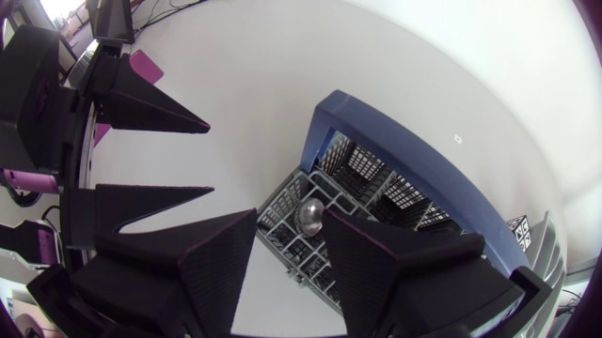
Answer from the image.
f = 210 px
Operator: The blue handle seen at (404, 141) and the spot at (223, 51): which is further from the camera?
Robot: spot at (223, 51)
Operator: Which is nearer in depth, the spot at (168, 27) or the spot at (217, 109)?
Robot: spot at (217, 109)
Operator: So is the spot at (231, 183) further from the camera than 0.15 meters, would you say? Write 1 for yes and 0 for no.
Robot: 1
Operator: If I'm looking through this camera, how far away is the spot at (307, 102)? Use m. Round it. Just the number.
Robot: 0.35
Operator: How far from the camera would you say the spot at (166, 224) is? Use m. Round it. Just the number.
Robot: 0.27
